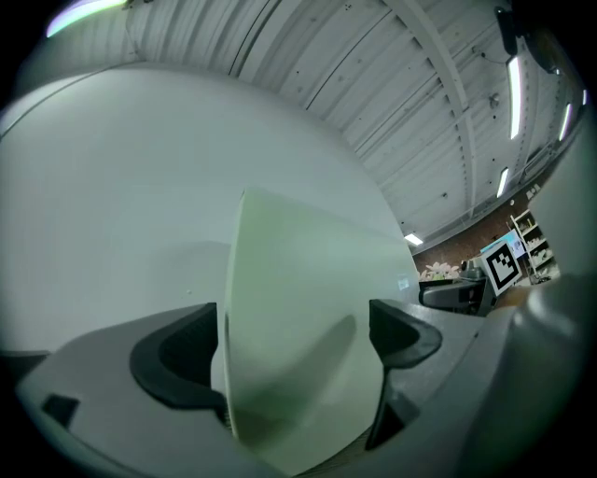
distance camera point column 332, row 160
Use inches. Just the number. 24
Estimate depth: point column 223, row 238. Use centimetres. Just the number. 20
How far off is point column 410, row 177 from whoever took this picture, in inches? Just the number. 73
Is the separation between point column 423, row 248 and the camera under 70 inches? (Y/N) N.
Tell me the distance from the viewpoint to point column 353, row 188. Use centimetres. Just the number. 56
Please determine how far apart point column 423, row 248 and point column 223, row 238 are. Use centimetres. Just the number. 557
